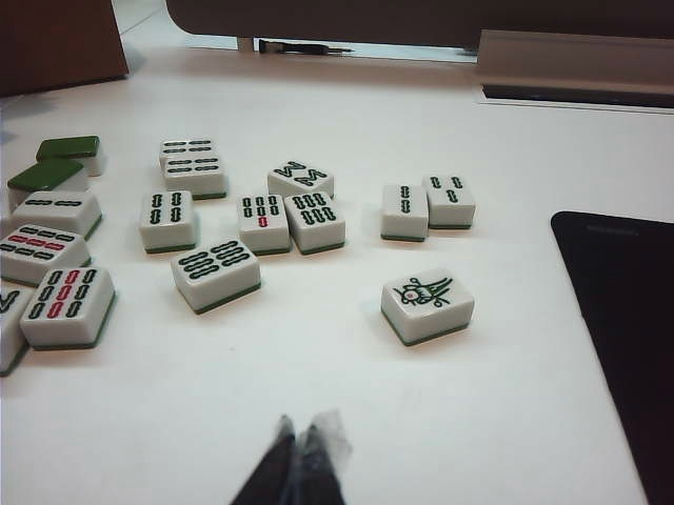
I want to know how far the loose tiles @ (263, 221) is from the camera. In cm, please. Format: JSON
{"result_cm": 32.6}
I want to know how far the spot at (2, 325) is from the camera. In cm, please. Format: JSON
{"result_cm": 24.7}
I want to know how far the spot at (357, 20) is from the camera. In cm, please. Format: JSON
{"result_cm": 65.7}
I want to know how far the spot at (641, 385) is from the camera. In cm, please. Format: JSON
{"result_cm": 25.2}
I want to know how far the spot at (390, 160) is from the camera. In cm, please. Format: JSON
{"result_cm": 45.4}
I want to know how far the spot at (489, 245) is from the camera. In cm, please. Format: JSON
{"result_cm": 34.9}
